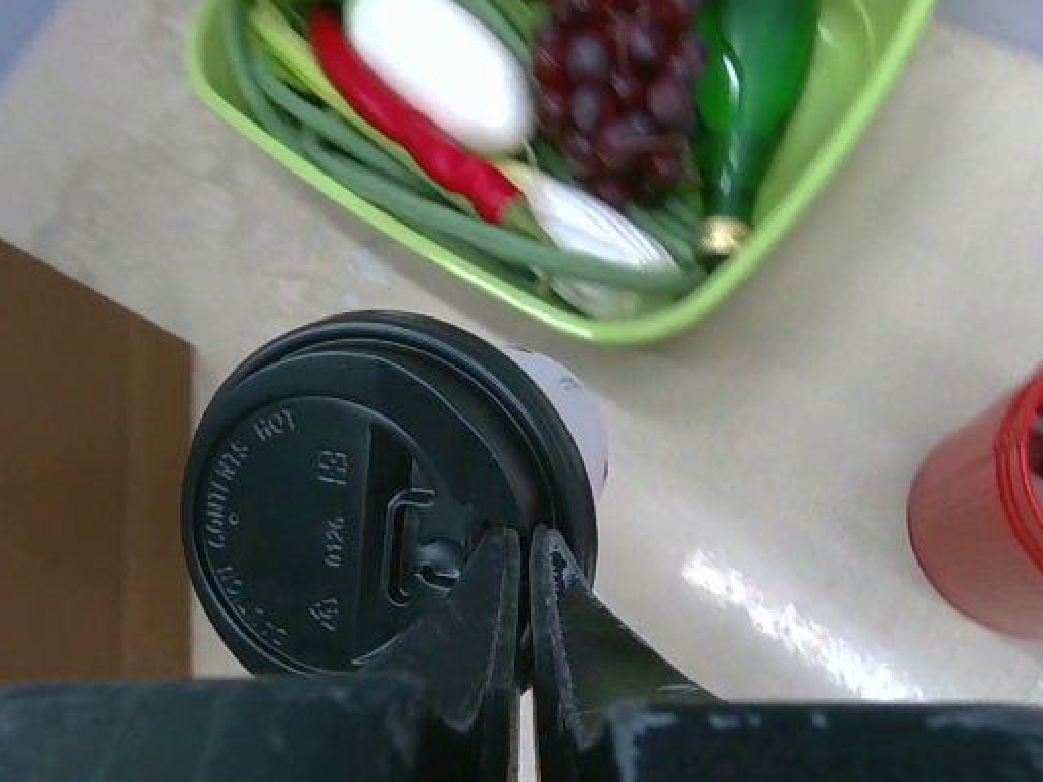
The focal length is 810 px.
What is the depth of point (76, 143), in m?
0.557
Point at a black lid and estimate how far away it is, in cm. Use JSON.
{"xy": [358, 456], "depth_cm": 15.5}
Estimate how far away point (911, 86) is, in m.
0.435
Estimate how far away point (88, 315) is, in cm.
40.4
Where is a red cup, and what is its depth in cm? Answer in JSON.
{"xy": [988, 548], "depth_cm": 28.6}
